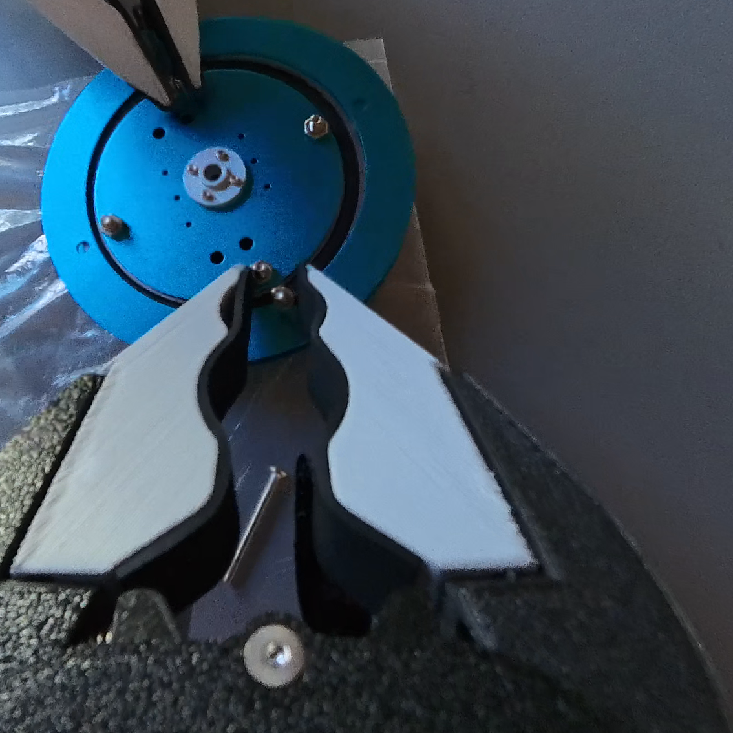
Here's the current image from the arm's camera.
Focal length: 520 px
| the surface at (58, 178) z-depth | 5.9in. |
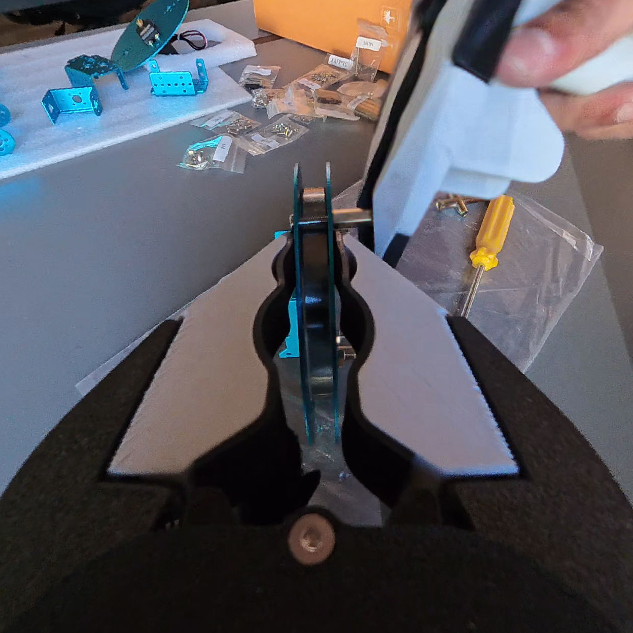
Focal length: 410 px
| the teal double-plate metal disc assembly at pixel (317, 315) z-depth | 5.4in. |
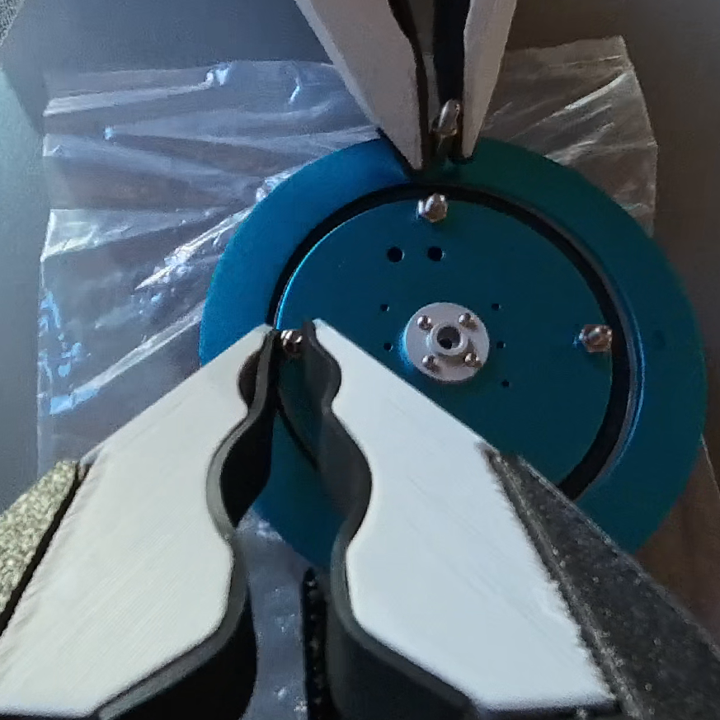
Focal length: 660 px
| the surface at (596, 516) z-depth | 6.0in. |
